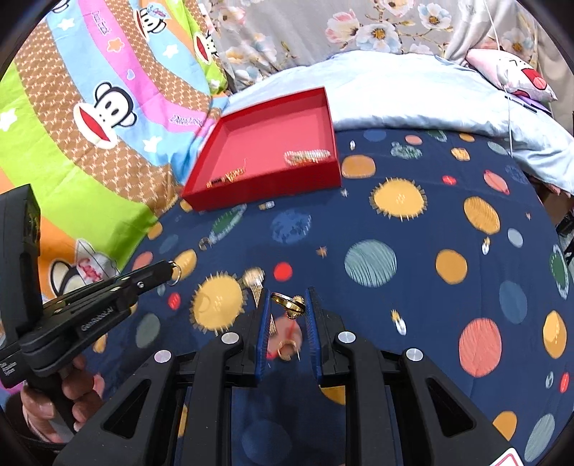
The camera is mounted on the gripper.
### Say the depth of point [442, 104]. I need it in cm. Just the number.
32.3

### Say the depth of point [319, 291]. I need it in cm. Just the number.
19.6

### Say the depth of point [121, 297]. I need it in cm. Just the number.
10.3

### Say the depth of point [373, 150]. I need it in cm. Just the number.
32.0

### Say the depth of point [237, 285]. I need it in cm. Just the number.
22.9

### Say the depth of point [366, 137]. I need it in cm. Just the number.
34.6

